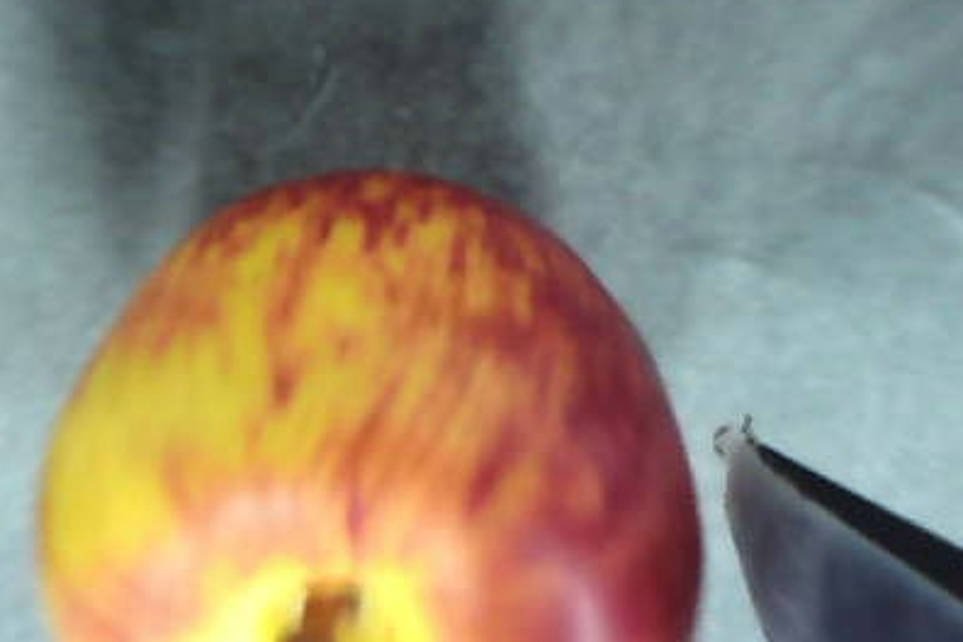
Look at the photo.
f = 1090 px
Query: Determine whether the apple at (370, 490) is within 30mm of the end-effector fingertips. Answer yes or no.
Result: No
